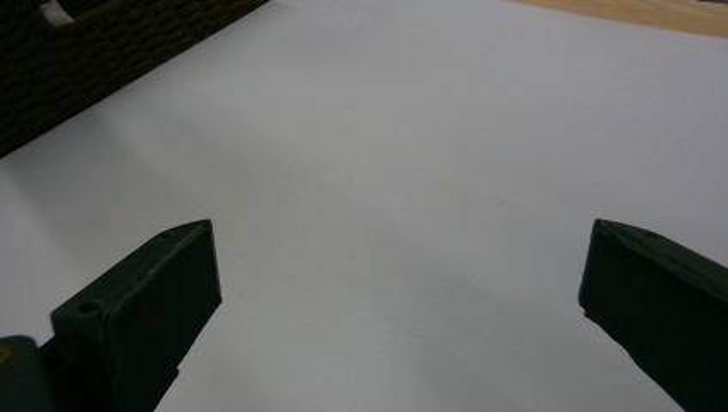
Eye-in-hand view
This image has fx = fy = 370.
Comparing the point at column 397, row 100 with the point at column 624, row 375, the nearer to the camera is the point at column 624, row 375.
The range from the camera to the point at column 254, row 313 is 20.6 cm.
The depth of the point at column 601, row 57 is 28.8 cm.
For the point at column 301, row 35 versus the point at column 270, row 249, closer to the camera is the point at column 270, row 249.
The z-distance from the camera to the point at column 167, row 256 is 7.2 cm.
